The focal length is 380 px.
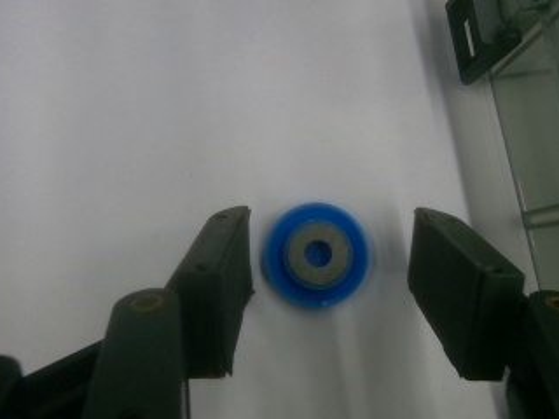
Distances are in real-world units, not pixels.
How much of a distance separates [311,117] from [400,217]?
4.2 centimetres

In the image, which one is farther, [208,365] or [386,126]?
[386,126]

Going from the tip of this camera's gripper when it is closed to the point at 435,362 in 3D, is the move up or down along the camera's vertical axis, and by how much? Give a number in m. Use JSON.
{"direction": "down", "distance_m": 0.038}

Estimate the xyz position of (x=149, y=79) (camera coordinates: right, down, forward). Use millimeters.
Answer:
(-41, -41, 122)

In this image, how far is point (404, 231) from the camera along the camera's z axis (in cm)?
11.4

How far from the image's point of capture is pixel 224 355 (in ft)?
0.228

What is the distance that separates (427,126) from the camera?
119 mm

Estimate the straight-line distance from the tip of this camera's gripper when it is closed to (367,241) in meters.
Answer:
0.013

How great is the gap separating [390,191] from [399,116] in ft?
0.081

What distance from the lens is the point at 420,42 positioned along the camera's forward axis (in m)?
0.123

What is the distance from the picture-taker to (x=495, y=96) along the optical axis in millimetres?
118

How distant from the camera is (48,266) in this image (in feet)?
0.375

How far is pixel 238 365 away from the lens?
0.358 ft

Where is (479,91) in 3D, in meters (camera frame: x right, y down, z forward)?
(0.065, -0.038, 0.120)

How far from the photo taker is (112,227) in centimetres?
11.6

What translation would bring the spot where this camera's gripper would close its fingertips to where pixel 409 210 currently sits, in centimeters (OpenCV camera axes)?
(2.6, -0.6, 0.3)

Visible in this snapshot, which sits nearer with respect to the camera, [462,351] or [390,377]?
[462,351]

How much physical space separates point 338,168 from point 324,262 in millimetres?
30

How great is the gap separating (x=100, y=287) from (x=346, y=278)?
0.235ft

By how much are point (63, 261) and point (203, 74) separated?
7.1 cm

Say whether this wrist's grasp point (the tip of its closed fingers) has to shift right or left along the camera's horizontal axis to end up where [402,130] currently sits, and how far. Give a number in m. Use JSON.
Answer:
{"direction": "right", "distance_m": 0.025}

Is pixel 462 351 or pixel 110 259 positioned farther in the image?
pixel 110 259

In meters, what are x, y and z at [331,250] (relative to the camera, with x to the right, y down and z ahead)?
(0.014, 0.011, 0.105)

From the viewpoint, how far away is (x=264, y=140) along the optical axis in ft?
0.391

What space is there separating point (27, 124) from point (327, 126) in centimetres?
9.3
